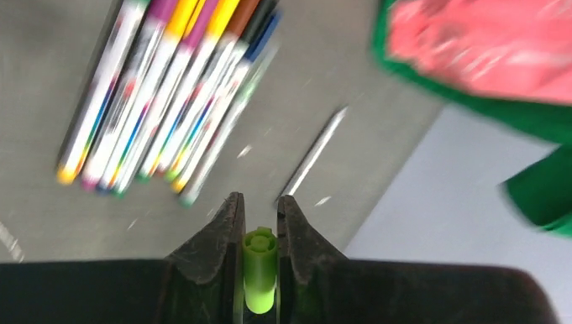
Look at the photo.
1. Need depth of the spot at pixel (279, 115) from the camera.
31.6 cm
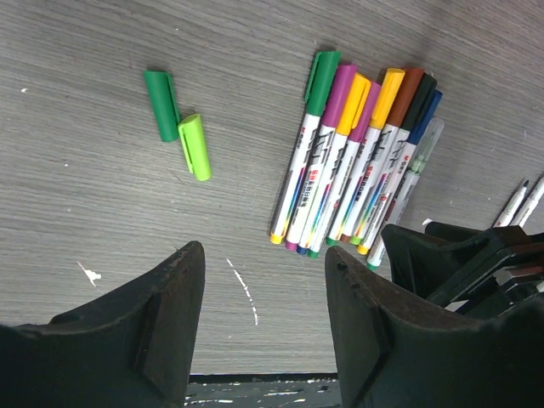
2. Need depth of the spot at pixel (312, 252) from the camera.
29.5 cm
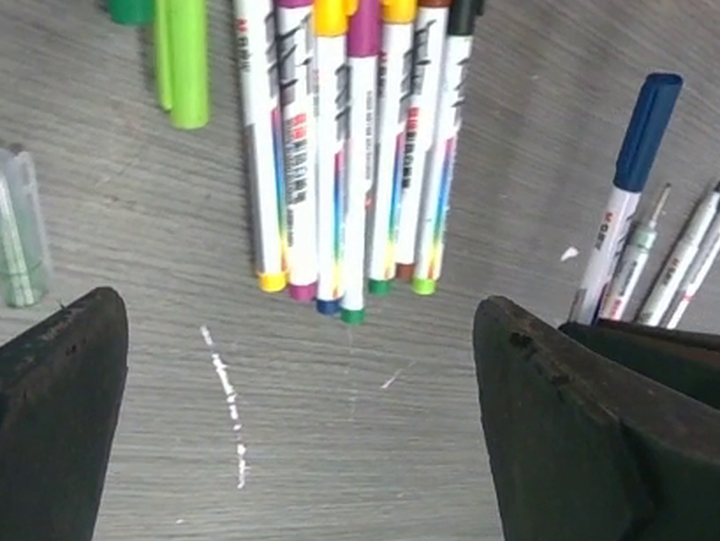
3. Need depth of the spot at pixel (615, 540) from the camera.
8.3 cm
